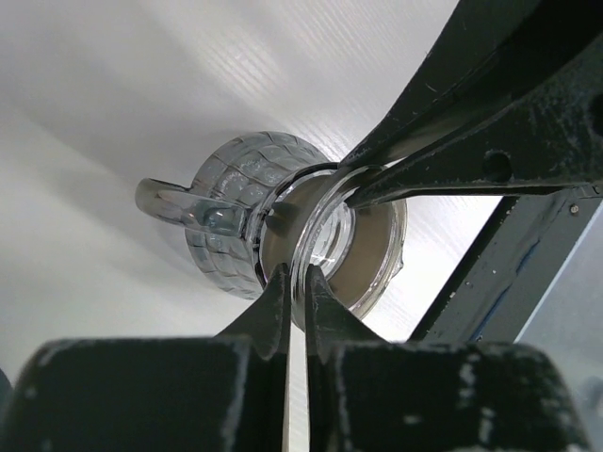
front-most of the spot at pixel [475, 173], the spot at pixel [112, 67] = spot at pixel [475, 173]
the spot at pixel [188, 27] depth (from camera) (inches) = 8
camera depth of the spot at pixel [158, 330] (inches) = 9
